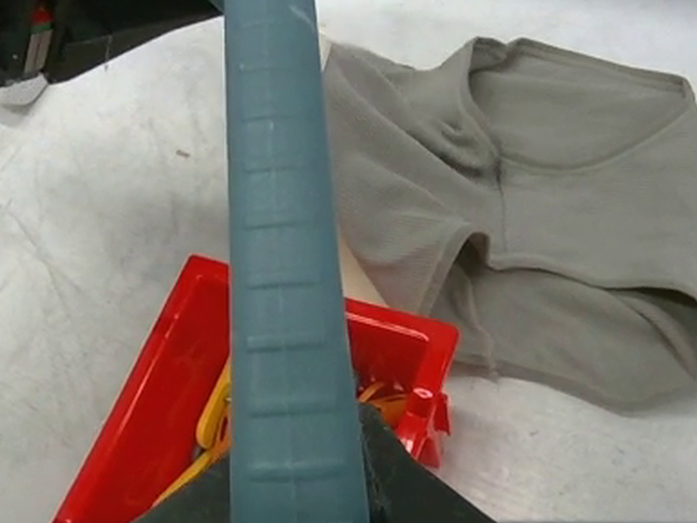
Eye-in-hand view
**Question:** Estimate the camera's range to the point at 209,500.
**Answer:** Estimated at 8.7 centimeters.

**Question:** What is the depth value of the point at 124,107?
**Answer:** Approximately 46.8 centimeters.

**Question:** Would you say the point at 601,250 sits under 77 centimeters away from the camera? Write 1 for yes and 0 for no.
**Answer:** 1

**Question:** Need the camera-distance difference: the point at 449,230 minus the point at 439,444.
**Answer:** Roughly 6.9 centimeters.

**Question:** How far back from the lens is the point at 381,480?
**Answer:** Its depth is about 9.5 centimeters.

**Question:** How far would I have to move to get from the point at 124,107 to the point at 601,250 in a straight line?
**Answer:** Estimated: 30.8 centimeters.

**Question:** Is the point at 511,216 more distant from the camera than 93 centimeters? Write 1 for yes and 0 for no.
**Answer:** 0

